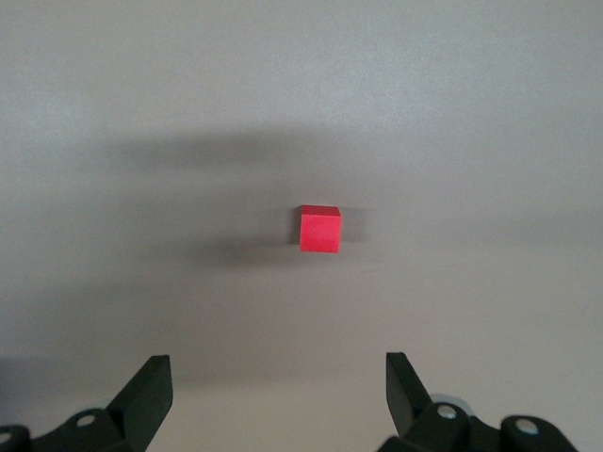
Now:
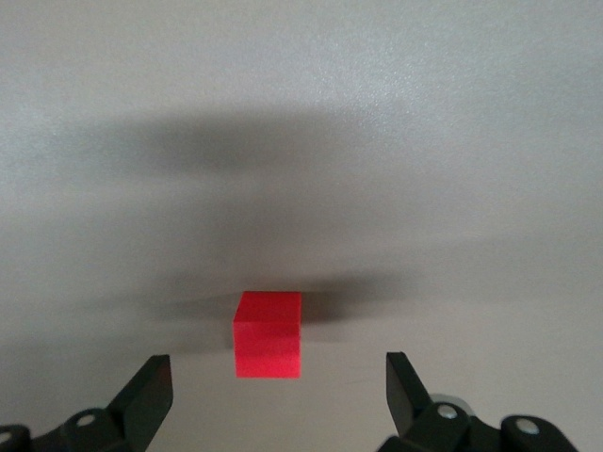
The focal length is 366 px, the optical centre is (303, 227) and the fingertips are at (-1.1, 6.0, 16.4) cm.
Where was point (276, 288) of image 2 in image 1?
[323, 204]
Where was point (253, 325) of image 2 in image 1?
[313, 217]
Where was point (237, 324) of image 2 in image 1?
[304, 216]
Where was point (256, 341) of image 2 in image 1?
[314, 227]
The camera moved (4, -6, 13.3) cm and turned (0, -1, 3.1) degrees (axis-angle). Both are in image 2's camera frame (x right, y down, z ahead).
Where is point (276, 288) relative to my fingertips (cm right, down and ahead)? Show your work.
Same point in image 1: (323, 204)
Lens distortion: small
With the camera's turn undone = (323, 204) rotated by (0, 1, -3.1) degrees = (328, 203)
Disparity in y = 203 − 288 = -85 px
Pixels from centre = 203 − 227 = -24 px
Depth = (focal length × move down − pixels from centre × move ahead) / disparity = (366 × (-6) − (-24) × 13.3) / (-85) = (-2196 − (-319.2)) / (-85) = -1876.8 / (-85) = 22.1 cm
Right of the camera = (x − centre x) × depth / focal length = (276 − 303) × 22.1 / 366 = -1.6 cm
Down from the camera = (y − centre y) × depth / focal length = (288 − 227) × 22.1 / 366 = 3.7 cm
From the fingertips = (right, down, depth) − fingertips = (-1.6, 3.7, 22.1) − (-1.1, 6.0, 16.4) = (-0.5, -2.3, 5.7) cm
If I closed now, would that point be between the fingertips? no
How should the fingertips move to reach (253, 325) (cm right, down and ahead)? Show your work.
Same point in image 1: (313, 217)
Lens distortion: small
With the camera's turn undone = (313, 217) rotated by (0, 1, -3.1) degrees = (319, 216)
Disparity in y = 216 − 325 = -109 px
Pixels from centre = 216 − 227 = -11 px
Depth = (focal length × move down − pixels from centre × move ahead) / disparity = (366 × (-6) − (-11) × 13.3) / (-109) = (-2196 − (-146.3)) / (-109) = -2049.7 / (-109) = 18.8 cm
Right of the camera = (x − centre x) × depth / focal length = (253 − 303) × 18.8 / 366 = -2.6 cm
Down from the camera = (y − centre y) × depth / focal length = (325 − 227) × 18.8 / 366 = 5.0 cm
From the fingertips = (right, down, depth) − fingertips = (-2.6, 5.0, 18.8) − (-1.1, 6.0, 16.4) = (-1.5, -1.0, 2.4) cm
If I closed now, would that point be between the fingertips? no
